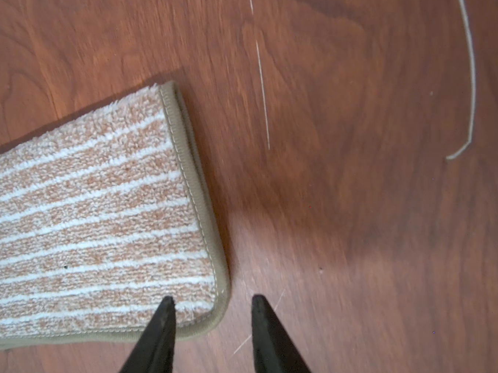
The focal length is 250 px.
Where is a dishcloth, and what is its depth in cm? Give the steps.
Location: (58, 228)
Edges: (22, 143), (108, 341)
Size in pixels = √((108 − 22)² + (341 − 143)²) = 216 px
Physical size ≈ 12.9 cm
Distance from the camera = focal length × physical size / size in pixels = 250 × 12.9 / 216 = 14.9 cm
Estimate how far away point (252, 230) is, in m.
0.129
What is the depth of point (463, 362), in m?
0.112
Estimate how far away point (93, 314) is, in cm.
15.9
